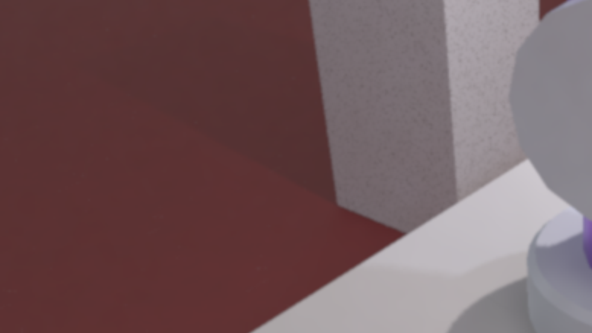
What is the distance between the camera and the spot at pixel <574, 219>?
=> 0.48 m.
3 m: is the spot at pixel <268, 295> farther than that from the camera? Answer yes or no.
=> No.
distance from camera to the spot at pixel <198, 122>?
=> 2.39 m.
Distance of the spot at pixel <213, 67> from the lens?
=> 2.71 m.
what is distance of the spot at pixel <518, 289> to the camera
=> 0.49 m.
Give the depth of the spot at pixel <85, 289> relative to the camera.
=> 1.79 m.
